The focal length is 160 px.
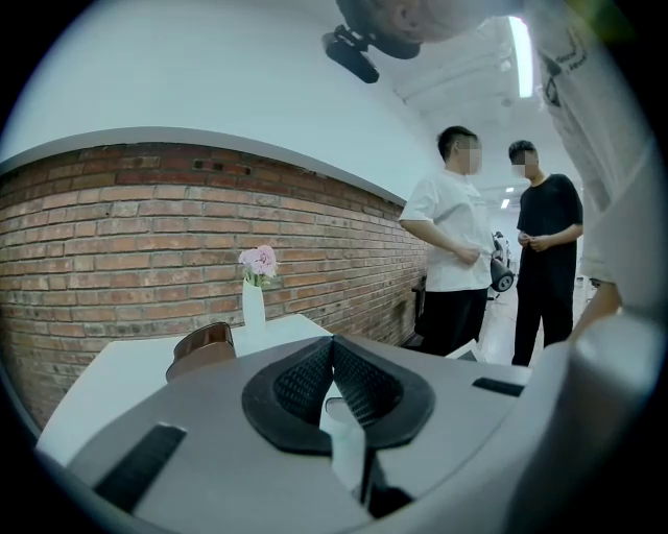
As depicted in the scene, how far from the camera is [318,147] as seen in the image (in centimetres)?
56.1

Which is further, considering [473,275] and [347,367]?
[473,275]

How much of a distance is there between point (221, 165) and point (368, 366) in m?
0.709

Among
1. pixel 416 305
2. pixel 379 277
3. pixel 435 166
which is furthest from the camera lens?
pixel 435 166

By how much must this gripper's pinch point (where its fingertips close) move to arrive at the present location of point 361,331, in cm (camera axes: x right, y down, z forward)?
(18.7, 39.4, 87.4)

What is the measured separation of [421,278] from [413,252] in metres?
0.378

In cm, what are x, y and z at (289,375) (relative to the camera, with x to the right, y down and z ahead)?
(-2.1, 5.5, 6.7)

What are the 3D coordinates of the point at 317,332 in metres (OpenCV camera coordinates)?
(-0.050, 0.241, 0.525)

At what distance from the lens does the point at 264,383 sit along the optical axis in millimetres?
55

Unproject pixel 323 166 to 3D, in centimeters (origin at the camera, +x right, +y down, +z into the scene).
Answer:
(-3.9, -42.3, 61.9)

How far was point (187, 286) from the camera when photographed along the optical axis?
415 millimetres

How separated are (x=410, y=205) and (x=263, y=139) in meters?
0.614

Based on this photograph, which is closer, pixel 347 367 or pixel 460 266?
pixel 347 367

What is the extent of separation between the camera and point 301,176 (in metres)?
0.668

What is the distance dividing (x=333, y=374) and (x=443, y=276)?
70.0 centimetres

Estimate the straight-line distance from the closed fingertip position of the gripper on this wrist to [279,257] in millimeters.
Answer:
570

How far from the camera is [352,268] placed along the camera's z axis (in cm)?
90.0

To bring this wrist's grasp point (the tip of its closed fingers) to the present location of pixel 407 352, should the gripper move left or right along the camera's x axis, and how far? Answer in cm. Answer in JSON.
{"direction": "right", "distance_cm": 3.5}

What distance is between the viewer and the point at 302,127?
0.502 m

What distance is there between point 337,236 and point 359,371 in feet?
2.536

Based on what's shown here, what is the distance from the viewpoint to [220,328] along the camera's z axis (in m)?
0.292

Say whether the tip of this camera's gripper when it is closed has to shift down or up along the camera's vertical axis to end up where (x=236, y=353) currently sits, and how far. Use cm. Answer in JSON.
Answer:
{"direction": "down", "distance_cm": 19.9}

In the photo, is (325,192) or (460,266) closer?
(460,266)

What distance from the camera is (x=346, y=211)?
33.58 inches

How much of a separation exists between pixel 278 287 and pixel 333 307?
329 millimetres

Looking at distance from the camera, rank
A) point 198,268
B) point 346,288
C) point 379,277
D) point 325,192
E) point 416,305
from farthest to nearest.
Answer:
point 416,305 → point 379,277 → point 346,288 → point 325,192 → point 198,268

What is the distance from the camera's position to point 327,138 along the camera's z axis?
582mm
